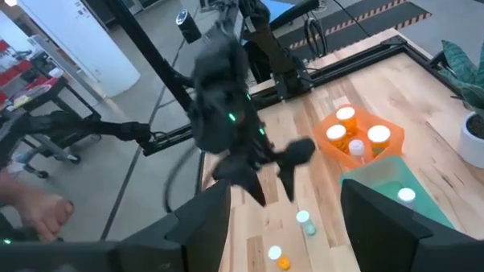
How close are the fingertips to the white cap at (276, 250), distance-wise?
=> 41.3 cm
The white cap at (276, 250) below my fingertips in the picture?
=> yes
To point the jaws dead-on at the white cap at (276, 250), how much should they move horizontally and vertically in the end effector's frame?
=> right: 2.0 cm, down: 29.6 cm
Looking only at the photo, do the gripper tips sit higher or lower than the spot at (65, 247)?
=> higher
